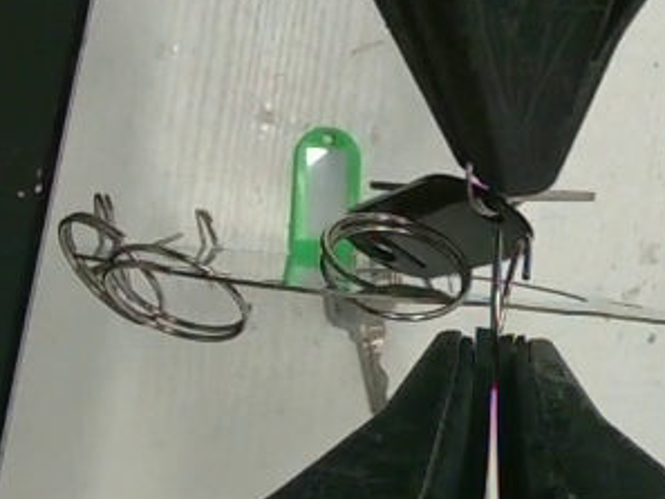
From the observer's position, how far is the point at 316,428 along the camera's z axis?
33.3cm

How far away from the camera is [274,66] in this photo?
1.061 feet

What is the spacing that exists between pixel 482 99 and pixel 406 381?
3.7 centimetres

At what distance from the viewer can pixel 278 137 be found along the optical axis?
1.066 feet

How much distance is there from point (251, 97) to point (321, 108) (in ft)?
0.075

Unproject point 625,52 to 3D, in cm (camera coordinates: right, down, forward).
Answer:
(11.3, -7.6, 36.1)

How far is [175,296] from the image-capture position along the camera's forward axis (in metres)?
0.318

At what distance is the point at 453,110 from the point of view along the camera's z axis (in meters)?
0.132

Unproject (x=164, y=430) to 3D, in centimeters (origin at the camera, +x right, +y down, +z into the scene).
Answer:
(-5.0, 5.7, 31.9)

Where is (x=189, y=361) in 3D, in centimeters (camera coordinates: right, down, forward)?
(-4.3, 3.5, 32.0)

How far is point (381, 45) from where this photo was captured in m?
0.333

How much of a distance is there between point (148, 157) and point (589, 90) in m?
0.198

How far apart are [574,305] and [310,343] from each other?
10.2cm

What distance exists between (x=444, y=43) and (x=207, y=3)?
0.687 ft

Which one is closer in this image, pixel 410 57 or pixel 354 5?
pixel 410 57

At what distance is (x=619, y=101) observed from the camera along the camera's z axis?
36.1 centimetres

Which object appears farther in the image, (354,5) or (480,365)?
(354,5)

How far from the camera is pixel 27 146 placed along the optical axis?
0.304m

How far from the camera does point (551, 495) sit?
8.1 centimetres

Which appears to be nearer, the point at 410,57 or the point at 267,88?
the point at 410,57
